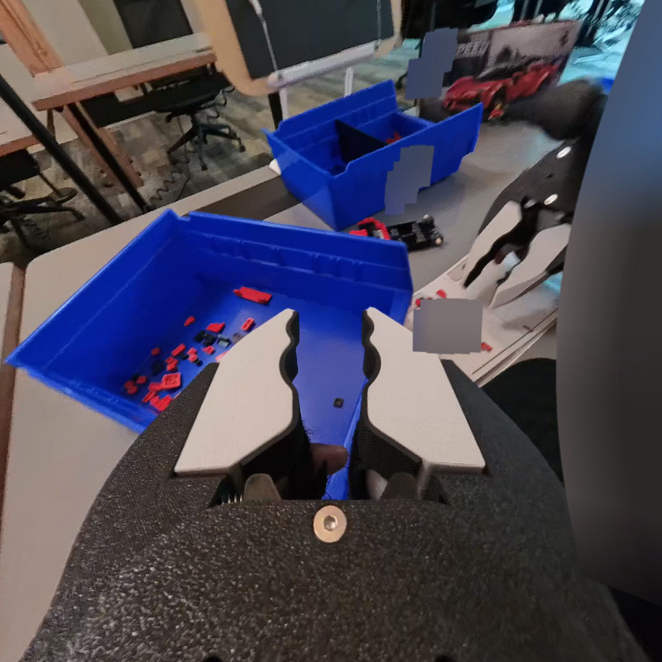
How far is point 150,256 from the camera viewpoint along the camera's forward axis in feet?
1.039

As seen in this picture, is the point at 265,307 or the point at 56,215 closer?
the point at 265,307

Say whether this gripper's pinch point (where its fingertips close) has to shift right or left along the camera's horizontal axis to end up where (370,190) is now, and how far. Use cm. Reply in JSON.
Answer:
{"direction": "right", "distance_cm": 6.0}

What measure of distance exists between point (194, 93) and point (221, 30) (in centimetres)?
128.4

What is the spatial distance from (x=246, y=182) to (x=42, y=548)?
24.18 inches

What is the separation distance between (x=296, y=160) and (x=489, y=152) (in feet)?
1.287

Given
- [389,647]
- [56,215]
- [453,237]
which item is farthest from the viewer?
[56,215]

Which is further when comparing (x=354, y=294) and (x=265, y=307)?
(x=265, y=307)

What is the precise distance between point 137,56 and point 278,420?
2174 mm

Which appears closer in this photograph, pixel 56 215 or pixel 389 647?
pixel 389 647

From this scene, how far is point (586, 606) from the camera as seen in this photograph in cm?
4.3

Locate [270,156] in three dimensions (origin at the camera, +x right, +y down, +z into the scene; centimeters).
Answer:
(-50.0, -143.5, 228.2)

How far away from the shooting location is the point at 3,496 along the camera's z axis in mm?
264

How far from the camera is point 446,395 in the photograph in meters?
0.080

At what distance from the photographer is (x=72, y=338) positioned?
0.265 m

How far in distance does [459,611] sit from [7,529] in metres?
0.395

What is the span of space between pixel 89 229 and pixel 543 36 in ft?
8.158

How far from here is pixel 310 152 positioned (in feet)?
1.724

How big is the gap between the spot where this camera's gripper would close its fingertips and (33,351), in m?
0.278

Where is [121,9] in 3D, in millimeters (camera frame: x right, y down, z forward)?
(-1456, -2235, 1931)

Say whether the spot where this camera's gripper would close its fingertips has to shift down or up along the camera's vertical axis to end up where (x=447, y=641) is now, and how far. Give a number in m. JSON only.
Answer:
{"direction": "down", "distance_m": 0.051}

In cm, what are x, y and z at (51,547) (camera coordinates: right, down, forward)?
(-23.7, 18.4, 23.5)

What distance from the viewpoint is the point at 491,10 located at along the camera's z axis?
2.067m

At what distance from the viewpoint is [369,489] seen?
232 millimetres

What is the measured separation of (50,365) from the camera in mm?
253

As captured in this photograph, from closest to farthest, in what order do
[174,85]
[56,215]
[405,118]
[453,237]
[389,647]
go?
[389,647] < [453,237] < [405,118] < [174,85] < [56,215]

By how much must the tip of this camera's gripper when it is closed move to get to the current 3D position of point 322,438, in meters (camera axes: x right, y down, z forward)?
(-0.007, 0.109, 0.114)
